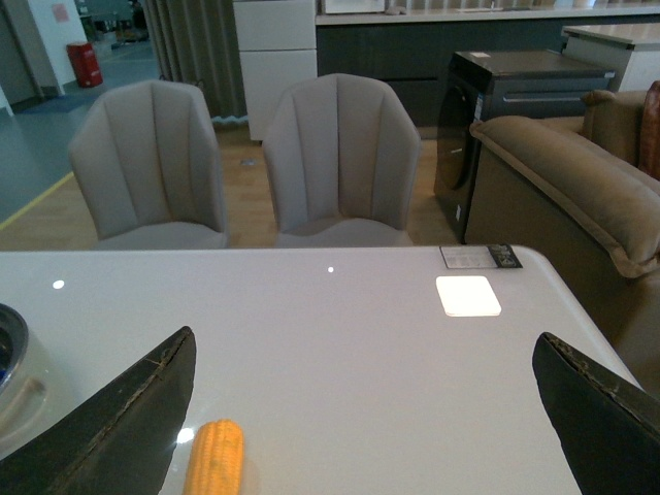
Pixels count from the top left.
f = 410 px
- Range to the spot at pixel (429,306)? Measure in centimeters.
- About 66.6 centimeters.
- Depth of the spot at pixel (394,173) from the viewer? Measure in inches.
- Around 50.1 inches.
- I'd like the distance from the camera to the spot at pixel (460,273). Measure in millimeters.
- The camera is 739 millimeters from the spot at pixel (460,273).
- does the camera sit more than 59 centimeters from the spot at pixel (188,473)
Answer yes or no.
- no
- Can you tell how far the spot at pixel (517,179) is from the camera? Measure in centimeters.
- About 151.3 centimeters from the camera.
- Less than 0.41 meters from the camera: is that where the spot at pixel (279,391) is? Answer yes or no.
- no
